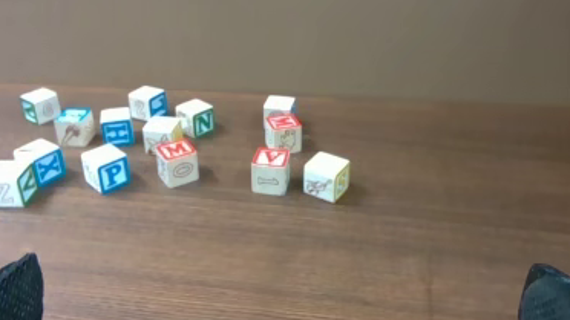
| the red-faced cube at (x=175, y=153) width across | 1.3 in. |
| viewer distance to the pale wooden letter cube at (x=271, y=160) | 17.2 in. |
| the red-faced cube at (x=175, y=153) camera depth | 17.6 in. |
